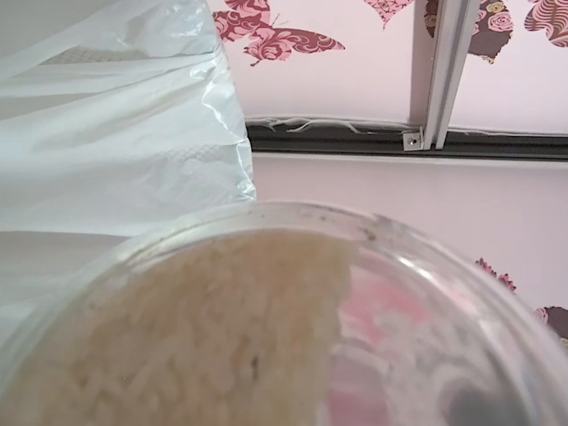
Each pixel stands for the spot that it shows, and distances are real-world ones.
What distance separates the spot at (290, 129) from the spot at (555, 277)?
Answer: Around 0.469 metres, point to point.
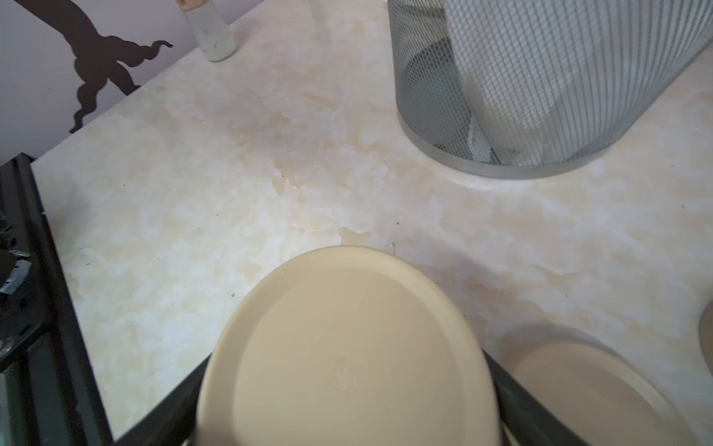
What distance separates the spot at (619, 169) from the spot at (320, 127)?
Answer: Around 0.291 metres, point to point.
